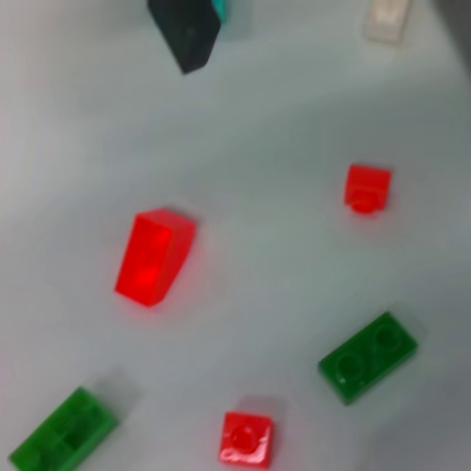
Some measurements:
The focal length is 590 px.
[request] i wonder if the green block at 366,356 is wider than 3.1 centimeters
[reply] no
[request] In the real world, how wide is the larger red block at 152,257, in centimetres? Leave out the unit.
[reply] 2
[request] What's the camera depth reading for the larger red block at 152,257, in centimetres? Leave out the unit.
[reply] 21
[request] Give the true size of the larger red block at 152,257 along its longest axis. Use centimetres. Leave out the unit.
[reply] 4
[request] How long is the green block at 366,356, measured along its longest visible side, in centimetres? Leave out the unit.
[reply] 3
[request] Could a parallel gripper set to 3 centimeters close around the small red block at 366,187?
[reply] yes
